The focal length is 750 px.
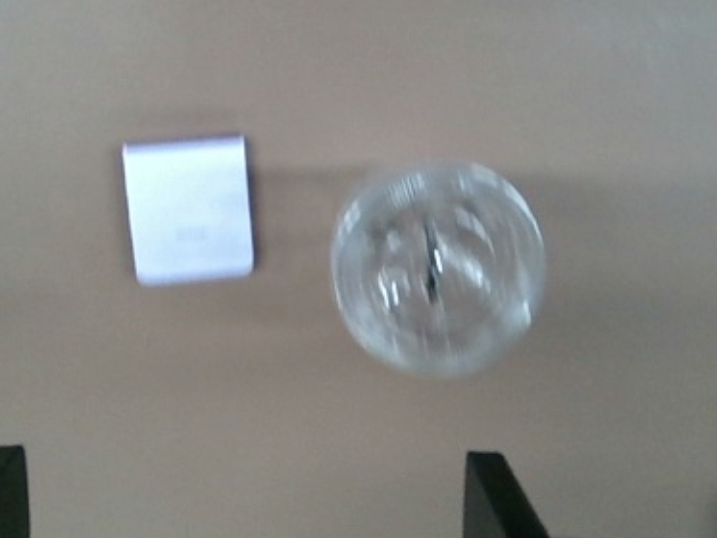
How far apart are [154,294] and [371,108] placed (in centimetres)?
18.5

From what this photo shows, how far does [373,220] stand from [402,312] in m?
0.046

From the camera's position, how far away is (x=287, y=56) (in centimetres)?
45.2

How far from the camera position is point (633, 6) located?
471 millimetres

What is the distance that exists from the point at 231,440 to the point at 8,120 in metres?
0.257

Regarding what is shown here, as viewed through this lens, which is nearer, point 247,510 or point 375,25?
point 375,25

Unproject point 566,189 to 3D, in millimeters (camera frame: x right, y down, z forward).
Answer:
(136, -53, 498)

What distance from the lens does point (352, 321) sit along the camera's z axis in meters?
0.351

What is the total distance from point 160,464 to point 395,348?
0.784 ft

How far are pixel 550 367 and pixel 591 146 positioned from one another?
153 mm

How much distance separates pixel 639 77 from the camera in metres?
0.484

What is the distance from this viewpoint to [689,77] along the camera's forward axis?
1.600 feet

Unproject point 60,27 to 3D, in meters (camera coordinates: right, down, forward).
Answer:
(-0.182, -0.147, 0.429)

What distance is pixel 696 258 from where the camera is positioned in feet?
1.714

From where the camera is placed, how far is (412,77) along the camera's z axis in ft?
1.526

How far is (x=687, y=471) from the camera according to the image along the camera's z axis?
56.6 centimetres

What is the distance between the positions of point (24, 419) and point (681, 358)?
452mm

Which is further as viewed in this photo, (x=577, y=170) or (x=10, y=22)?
(x=577, y=170)

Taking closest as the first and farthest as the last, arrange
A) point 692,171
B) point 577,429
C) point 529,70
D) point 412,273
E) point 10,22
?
point 412,273 → point 10,22 → point 529,70 → point 692,171 → point 577,429

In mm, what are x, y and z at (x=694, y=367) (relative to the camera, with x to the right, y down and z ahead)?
(234, 68, 544)

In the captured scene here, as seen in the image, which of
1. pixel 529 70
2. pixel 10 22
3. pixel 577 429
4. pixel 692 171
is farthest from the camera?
pixel 577 429

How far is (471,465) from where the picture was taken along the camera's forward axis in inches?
5.85

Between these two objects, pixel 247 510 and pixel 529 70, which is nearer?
pixel 529 70
